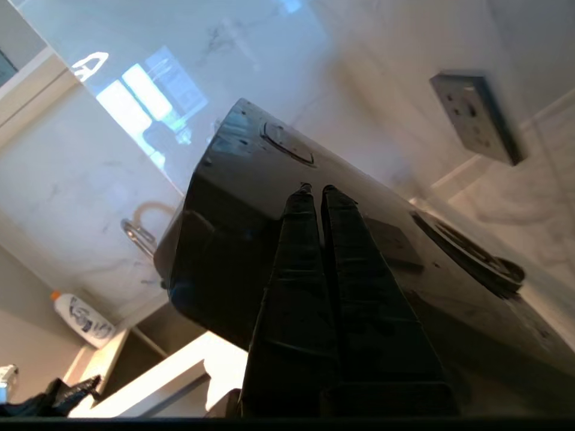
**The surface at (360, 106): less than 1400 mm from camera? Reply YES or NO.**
YES

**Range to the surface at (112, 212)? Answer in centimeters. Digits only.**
123.4

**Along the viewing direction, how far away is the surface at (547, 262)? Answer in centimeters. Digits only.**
44.6

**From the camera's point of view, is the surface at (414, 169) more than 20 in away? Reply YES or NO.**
YES

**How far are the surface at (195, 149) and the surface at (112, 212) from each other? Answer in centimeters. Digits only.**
62.0

